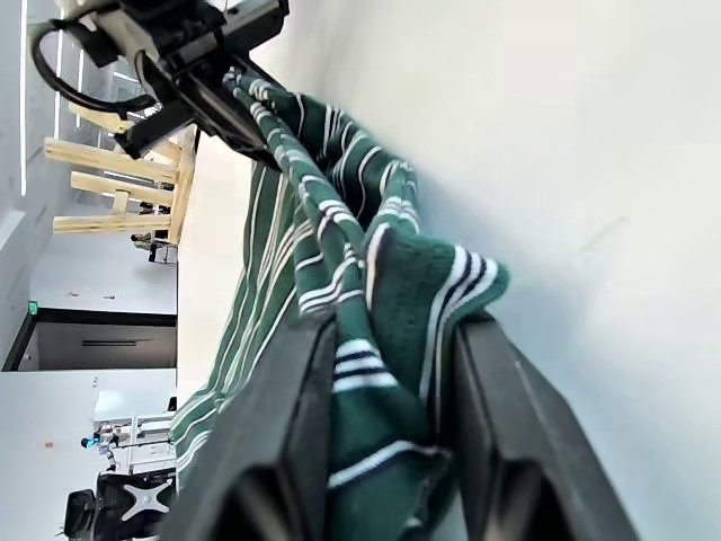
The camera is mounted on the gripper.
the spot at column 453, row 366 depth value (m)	0.076
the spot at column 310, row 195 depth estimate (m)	0.121
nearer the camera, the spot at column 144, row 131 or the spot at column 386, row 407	spot at column 386, row 407
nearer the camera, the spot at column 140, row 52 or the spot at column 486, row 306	spot at column 486, row 306
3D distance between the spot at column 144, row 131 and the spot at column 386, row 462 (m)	0.217
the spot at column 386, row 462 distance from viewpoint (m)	0.069
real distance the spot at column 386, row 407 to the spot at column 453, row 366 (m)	0.017
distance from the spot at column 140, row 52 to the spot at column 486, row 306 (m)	0.218
